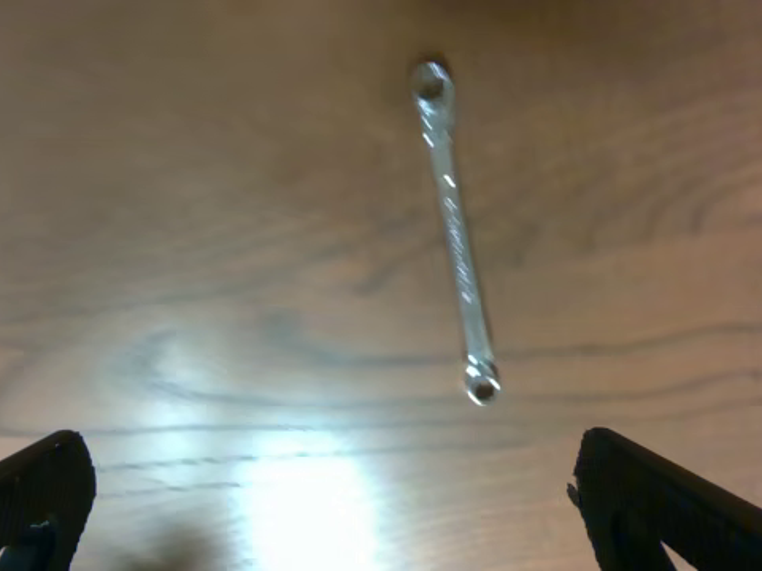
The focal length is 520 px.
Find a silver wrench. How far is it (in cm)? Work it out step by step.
Position in the image: (432, 81)
Edge pixels: (428, 61), (483, 405)
Apparent size = sqrt((483 - 428)^2 + (405 - 61)^2) = 348 px
Real size: about 17.0 cm
Depth = focal length * real size / apparent size = 520 * 17.0 / 348 = 25.4 cm
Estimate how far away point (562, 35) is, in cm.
23.4
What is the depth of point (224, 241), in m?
0.259
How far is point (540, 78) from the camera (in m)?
0.238
